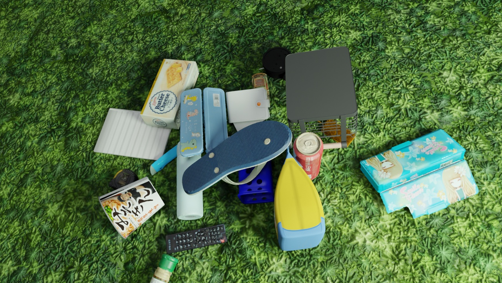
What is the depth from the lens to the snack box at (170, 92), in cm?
104.5
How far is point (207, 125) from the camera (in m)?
0.93
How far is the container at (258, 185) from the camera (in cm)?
90.0
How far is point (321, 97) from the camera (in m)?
0.86
